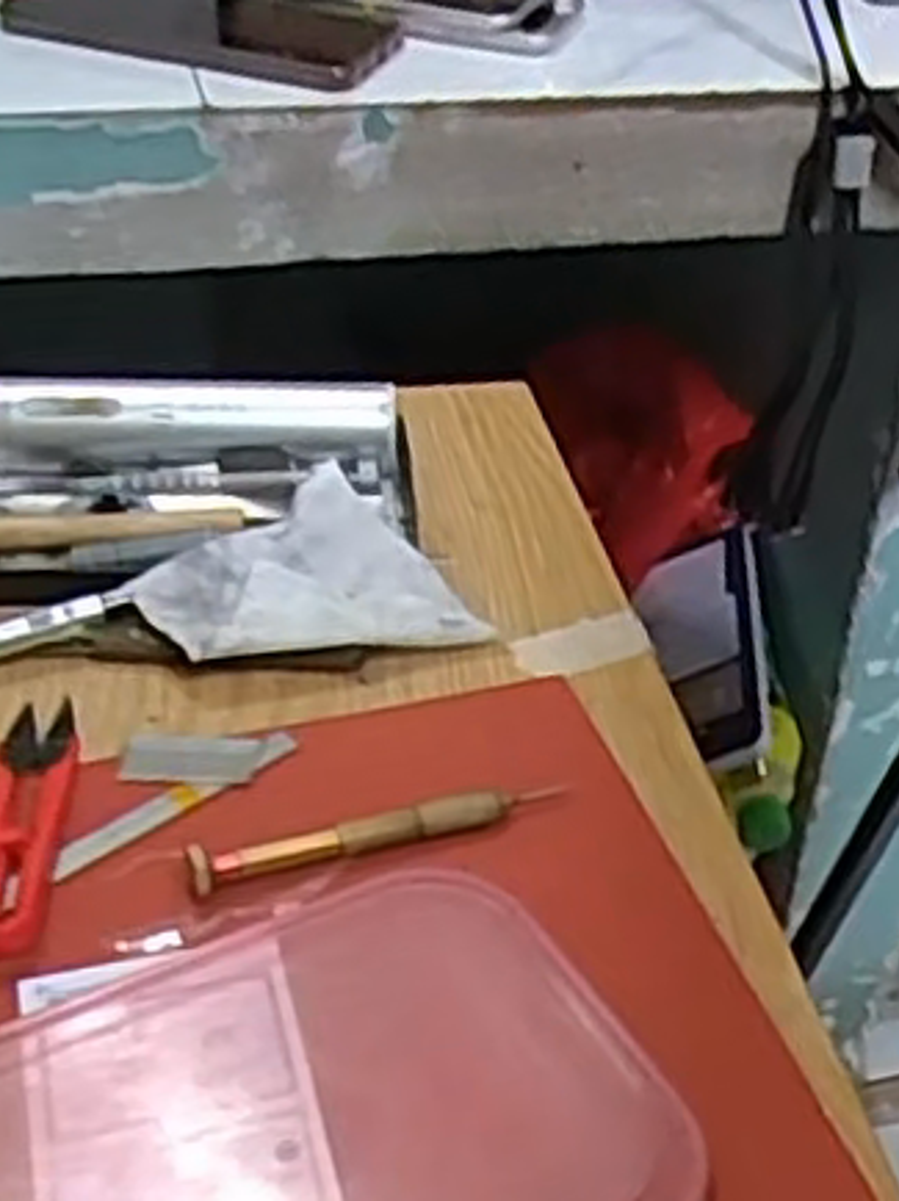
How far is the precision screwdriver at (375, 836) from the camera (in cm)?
45.8
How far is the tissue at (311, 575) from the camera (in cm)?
53.8
